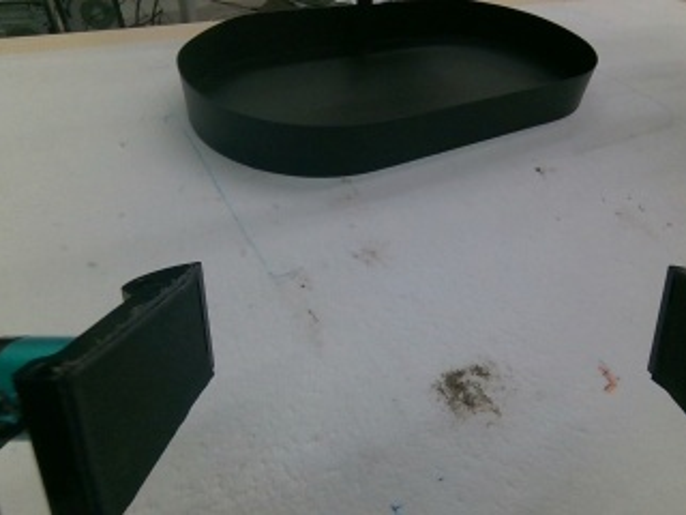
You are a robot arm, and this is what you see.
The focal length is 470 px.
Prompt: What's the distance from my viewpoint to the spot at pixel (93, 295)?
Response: 17.9cm

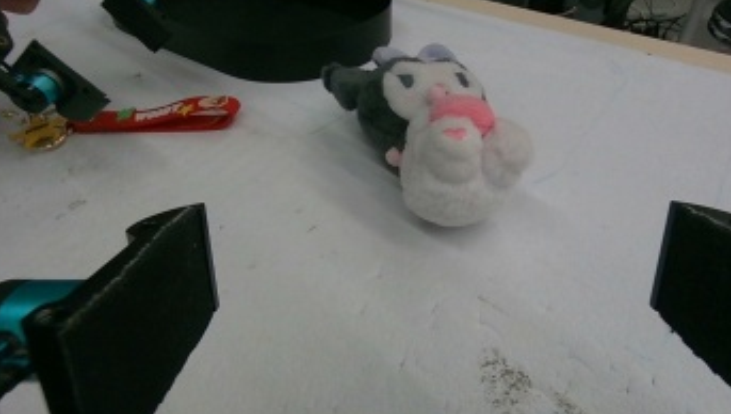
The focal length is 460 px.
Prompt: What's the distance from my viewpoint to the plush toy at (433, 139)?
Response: 18.1cm

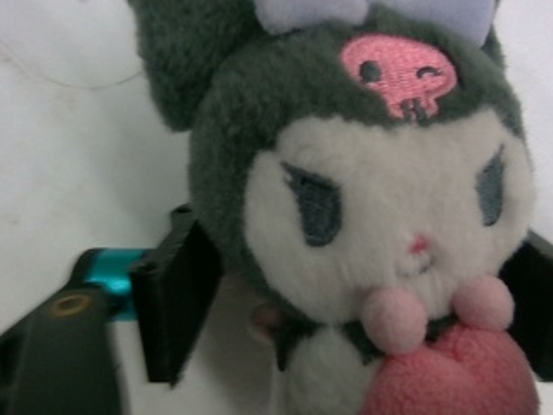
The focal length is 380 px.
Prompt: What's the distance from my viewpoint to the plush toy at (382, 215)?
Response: 5.3cm

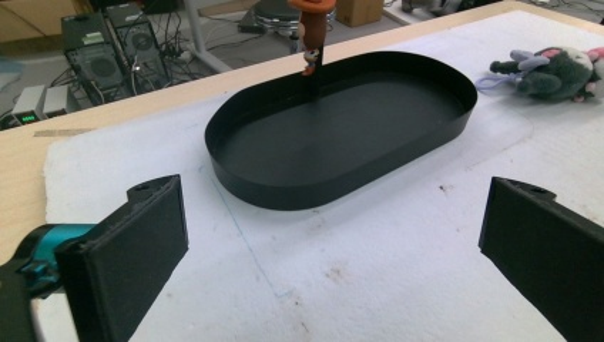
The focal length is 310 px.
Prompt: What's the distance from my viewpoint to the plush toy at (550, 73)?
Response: 33.7cm

